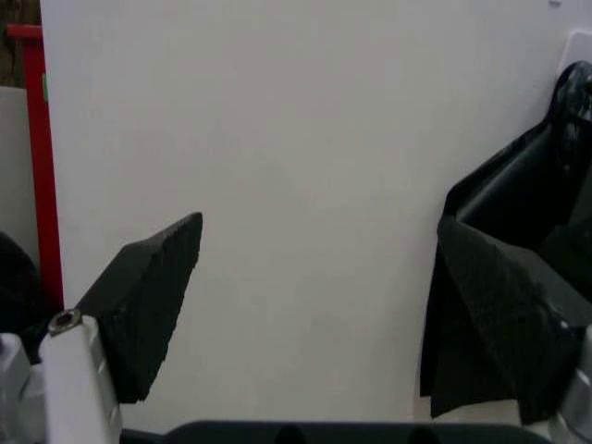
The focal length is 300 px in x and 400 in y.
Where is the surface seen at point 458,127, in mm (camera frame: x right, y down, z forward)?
(238, -105, 436)

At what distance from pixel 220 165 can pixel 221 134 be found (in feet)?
0.112

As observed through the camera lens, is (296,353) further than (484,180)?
Yes

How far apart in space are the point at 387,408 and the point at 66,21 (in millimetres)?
677

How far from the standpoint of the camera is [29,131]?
0.652m

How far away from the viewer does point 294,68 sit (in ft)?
1.400

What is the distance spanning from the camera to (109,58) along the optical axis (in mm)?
428

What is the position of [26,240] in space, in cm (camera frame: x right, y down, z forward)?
(-60.3, 2.9, 67.2)

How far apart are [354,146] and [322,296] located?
0.611 ft

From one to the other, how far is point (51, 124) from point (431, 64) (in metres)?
0.561

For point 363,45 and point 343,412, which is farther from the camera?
point 343,412

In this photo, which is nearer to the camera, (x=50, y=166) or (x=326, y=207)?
(x=326, y=207)

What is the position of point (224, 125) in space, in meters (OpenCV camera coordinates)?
(-0.103, -0.109, 0.444)

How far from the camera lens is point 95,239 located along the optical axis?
0.482 metres

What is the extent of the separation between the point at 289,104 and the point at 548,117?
0.363 meters

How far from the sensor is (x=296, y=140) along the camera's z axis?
0.445m

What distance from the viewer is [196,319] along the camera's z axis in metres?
0.507

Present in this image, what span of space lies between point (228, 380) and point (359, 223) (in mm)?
307

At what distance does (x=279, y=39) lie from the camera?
1.376 ft

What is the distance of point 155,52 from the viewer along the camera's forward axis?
425mm

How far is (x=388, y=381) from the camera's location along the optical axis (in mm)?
523
